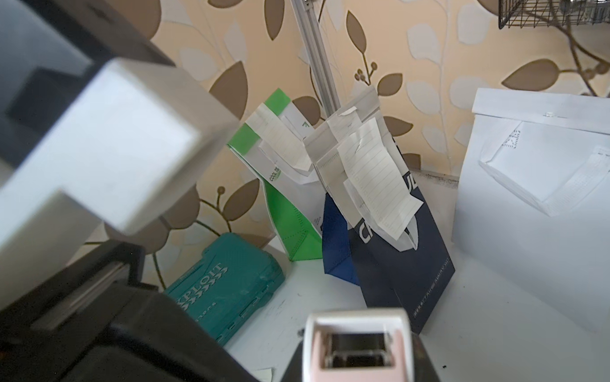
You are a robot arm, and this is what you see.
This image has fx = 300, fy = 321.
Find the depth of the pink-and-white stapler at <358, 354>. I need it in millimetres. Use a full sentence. From the viewpoint of this photo, the pink-and-white stapler at <358, 354> is 72mm away.
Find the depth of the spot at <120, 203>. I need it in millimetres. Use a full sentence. From the viewpoint of this photo, the spot at <120, 203> is 68mm away.
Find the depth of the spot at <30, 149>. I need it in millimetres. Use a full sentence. From the viewpoint of this photo, the spot at <30, 149> is 68mm away.
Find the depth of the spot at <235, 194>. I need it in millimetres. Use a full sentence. From the viewpoint of this photo, the spot at <235, 194> is 699mm away.
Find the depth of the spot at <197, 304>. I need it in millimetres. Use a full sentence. From the viewpoint of this photo, the spot at <197, 304> is 565mm away.
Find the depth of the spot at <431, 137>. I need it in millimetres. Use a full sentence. From the viewpoint of this photo, the spot at <431, 137> is 641mm away.
